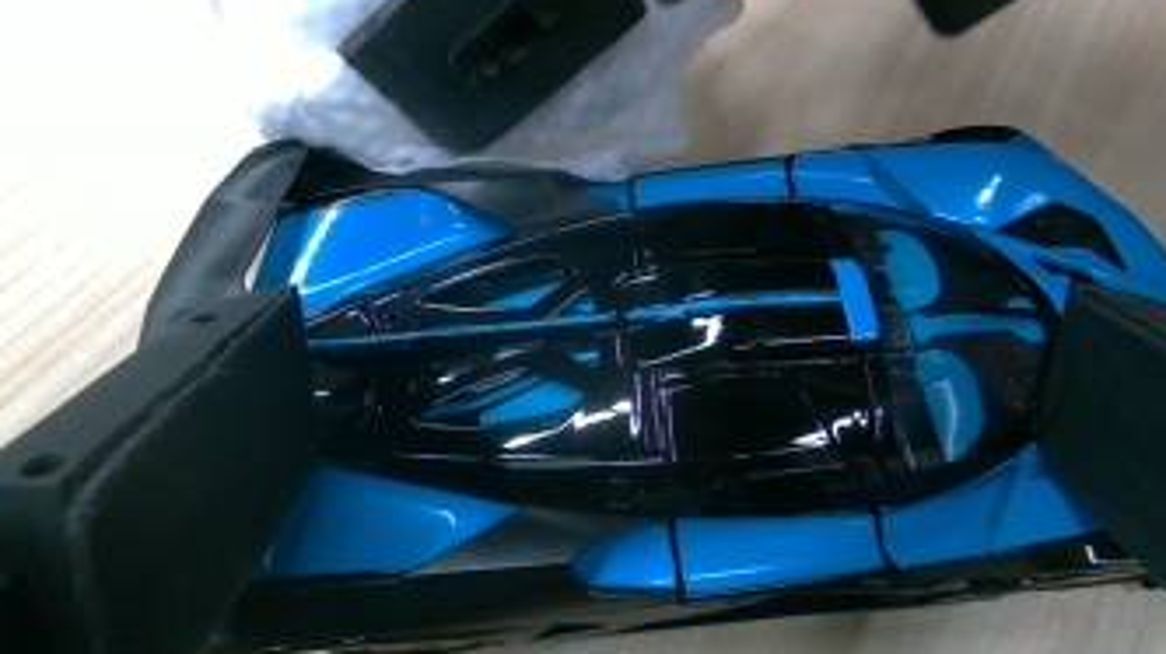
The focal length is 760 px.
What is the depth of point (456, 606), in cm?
7.8
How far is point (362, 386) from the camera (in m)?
0.089
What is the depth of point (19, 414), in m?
0.125
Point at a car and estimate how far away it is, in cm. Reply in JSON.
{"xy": [677, 375], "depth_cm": 8.4}
